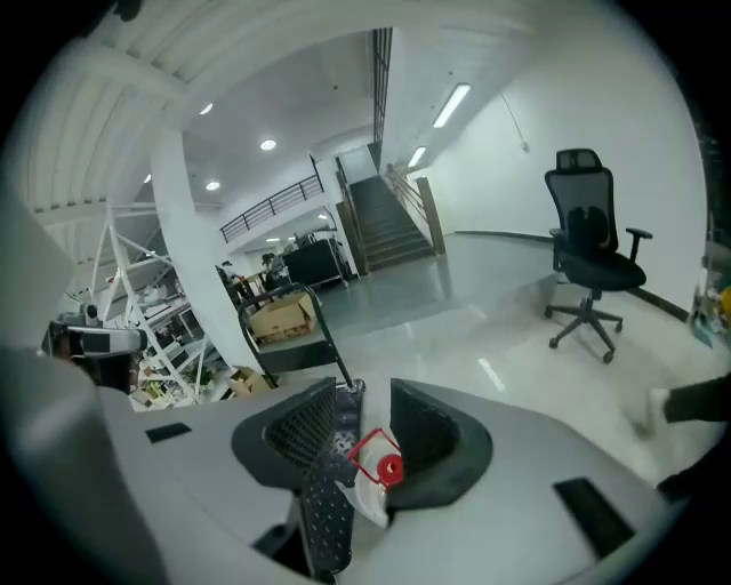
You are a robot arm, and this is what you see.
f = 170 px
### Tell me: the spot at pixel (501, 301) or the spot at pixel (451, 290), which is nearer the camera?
the spot at pixel (501, 301)

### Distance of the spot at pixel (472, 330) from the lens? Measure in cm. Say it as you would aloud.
one hundred seventeen centimetres

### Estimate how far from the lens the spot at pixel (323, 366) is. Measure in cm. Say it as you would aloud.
one hundred forty-seven centimetres

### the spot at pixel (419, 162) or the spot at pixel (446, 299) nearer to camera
the spot at pixel (446, 299)

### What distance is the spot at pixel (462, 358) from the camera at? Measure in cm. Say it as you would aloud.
one hundred four centimetres

